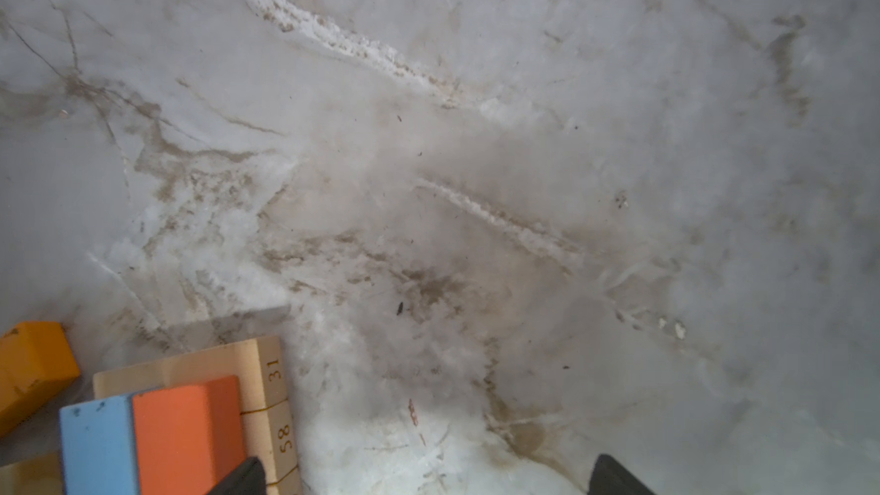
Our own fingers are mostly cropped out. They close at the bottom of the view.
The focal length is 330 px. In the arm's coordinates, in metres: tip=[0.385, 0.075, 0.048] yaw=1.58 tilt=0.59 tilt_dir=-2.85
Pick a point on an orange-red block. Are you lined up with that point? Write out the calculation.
Orange-red block: pixel (186, 421)
Spot straight below the gripper: (440, 435)
Error right in the picture ≈ -0.081 m
Error up in the picture ≈ 0.010 m
Picture right, in the arm's axes = (cos(yaw), sin(yaw)) = (cos(1.58), sin(1.58)) = (-0.009, 1.000)
Picture up, in the arm's axes = (-sin(yaw), cos(yaw)) = (-1.000, -0.009)
Move = error right × picture right + error up × picture up = -0.081 × (-0.009, 1.000) + 0.010 × (-1.000, -0.009) = (-0.009, -0.081) m
Target = tip + move = (0.385, 0.075) + (-0.009, -0.081) = (0.376, -0.006) m
Distance to move = √((-0.009)² + (-0.081)²) = 0.081 m
Lined up (within 0.02 m)? 0.081 ≥ 0.02, so no
